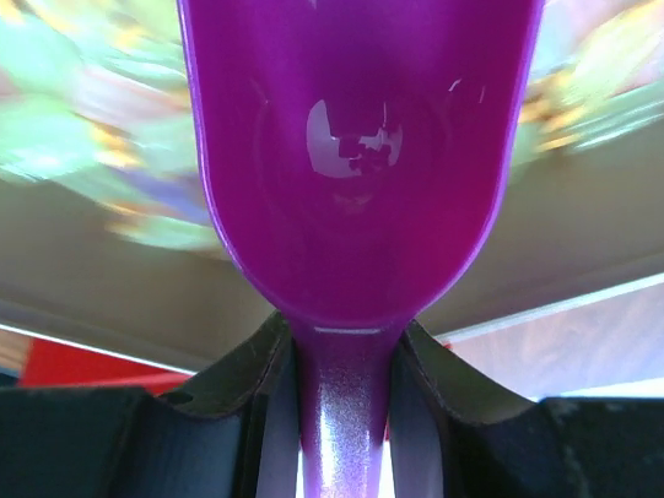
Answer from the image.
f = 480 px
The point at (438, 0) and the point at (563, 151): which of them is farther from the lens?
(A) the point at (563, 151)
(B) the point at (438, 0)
A
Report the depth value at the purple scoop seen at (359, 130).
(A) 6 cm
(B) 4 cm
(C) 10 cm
C
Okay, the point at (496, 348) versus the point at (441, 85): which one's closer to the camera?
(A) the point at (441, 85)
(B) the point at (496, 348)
A
